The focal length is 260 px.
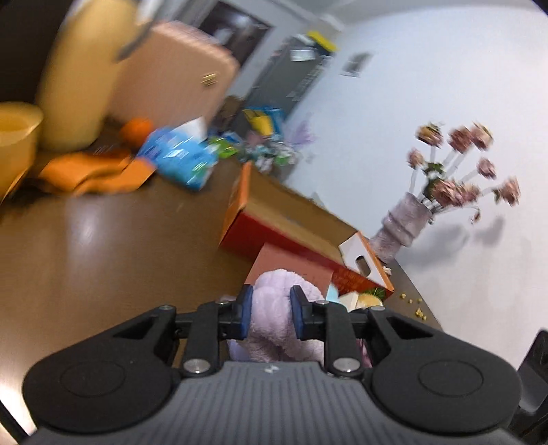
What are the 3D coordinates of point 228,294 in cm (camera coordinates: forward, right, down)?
(30.1, -5.4, 7.9)

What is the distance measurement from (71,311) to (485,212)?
108.5 centimetres

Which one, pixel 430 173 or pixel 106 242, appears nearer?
pixel 106 242

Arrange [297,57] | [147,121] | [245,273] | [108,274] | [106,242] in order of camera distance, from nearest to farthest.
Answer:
1. [108,274]
2. [106,242]
3. [245,273]
4. [147,121]
5. [297,57]

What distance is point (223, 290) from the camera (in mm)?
300

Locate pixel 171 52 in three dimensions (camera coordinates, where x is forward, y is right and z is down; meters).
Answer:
(0.385, -0.199, -0.346)

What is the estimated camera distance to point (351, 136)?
5.407 feet

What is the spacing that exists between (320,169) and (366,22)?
2.19 metres

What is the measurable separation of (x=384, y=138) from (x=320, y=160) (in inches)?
24.58

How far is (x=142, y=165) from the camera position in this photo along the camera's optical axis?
1.215ft

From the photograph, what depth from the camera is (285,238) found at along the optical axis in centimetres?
35.4

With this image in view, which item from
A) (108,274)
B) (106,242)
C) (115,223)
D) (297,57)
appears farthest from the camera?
(297,57)

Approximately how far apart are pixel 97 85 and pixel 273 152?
76.74 inches

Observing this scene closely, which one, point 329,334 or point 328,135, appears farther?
point 328,135

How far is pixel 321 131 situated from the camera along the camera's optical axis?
81.25 inches

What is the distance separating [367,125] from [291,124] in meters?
1.37

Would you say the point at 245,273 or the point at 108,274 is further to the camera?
the point at 245,273

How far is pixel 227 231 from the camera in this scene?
349 mm

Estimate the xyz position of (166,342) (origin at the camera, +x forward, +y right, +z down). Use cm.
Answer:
(7.6, -3.7, 3.9)

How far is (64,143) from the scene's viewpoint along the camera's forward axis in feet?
0.93

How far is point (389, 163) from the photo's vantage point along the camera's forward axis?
1.24 meters

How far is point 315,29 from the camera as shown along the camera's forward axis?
2.85 metres

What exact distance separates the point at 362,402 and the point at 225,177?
0.57 meters
